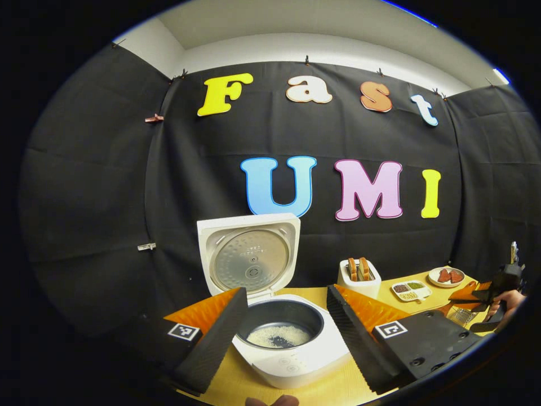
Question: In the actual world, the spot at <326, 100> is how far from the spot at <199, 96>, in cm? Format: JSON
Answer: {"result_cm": 67.1}

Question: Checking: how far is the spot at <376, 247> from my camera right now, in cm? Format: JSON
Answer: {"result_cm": 73.6}

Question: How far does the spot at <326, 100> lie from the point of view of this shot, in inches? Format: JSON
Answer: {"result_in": 28.8}

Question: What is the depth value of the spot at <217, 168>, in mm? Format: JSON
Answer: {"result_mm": 778}

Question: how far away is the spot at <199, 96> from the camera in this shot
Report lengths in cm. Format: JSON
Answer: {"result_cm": 77.1}

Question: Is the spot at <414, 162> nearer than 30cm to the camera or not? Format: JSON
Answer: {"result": false}

